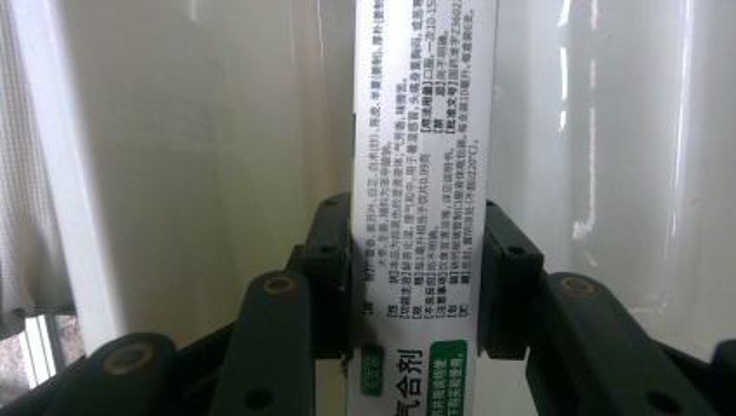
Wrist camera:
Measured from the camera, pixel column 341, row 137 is 18 cm away.
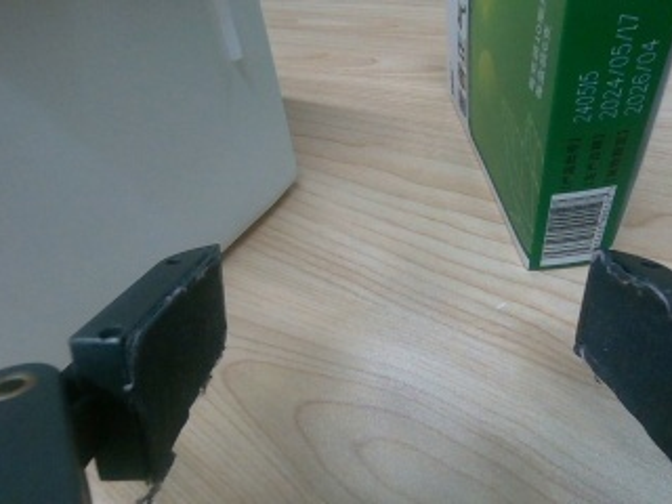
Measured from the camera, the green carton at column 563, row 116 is 12 cm away.
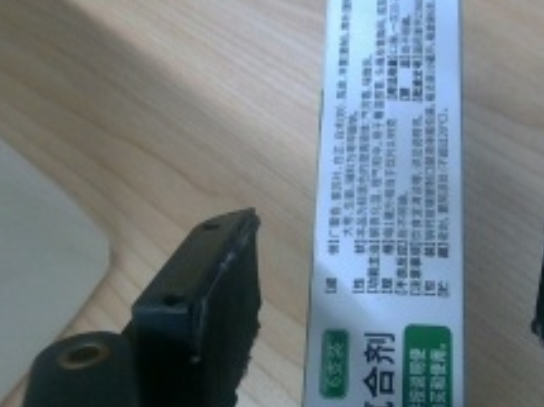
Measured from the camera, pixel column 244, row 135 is 21 cm away.
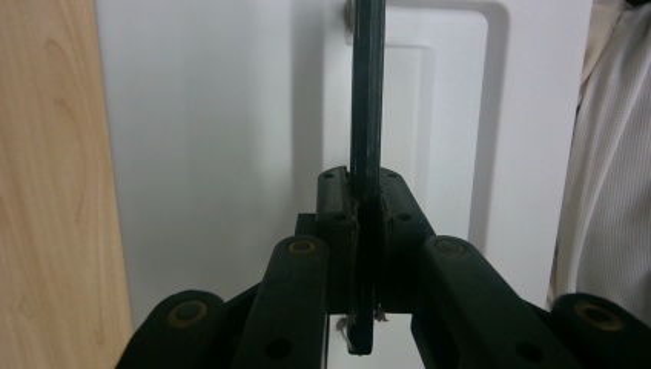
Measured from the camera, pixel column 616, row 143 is 28 cm away.
